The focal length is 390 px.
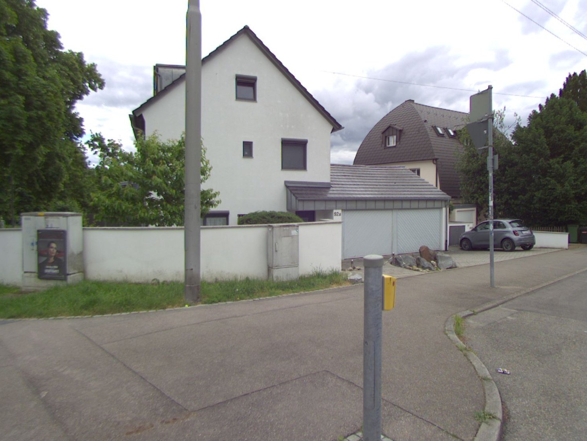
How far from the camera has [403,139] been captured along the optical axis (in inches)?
1220

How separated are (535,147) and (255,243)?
20798mm

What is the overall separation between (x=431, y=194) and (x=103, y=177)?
14.9 metres

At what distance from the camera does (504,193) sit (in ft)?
79.4

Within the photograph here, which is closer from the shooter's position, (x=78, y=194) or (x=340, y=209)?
(x=340, y=209)

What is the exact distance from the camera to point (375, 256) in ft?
58.5

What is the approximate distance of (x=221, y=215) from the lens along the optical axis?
53.9 feet

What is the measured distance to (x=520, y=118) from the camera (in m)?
25.3

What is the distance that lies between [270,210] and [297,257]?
713 cm

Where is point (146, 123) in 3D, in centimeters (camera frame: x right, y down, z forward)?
(-556, -354, 1515)

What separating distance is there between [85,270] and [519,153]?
75.5 ft

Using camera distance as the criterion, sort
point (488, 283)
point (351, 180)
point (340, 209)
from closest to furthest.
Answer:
point (488, 283) → point (340, 209) → point (351, 180)

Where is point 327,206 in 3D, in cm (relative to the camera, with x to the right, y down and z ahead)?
(145, -56, 1662)

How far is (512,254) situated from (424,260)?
7053mm

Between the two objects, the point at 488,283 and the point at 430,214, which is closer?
the point at 488,283

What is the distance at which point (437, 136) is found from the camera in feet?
96.2

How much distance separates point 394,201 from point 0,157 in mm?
22783

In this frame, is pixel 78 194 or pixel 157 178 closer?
pixel 157 178

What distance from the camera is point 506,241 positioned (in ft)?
59.2

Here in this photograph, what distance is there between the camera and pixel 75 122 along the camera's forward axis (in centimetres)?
2653

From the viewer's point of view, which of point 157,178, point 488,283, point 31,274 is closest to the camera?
point 31,274

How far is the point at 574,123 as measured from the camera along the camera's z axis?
70.6 ft

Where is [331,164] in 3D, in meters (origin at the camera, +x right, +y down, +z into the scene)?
(2.01, -2.87, 20.77)
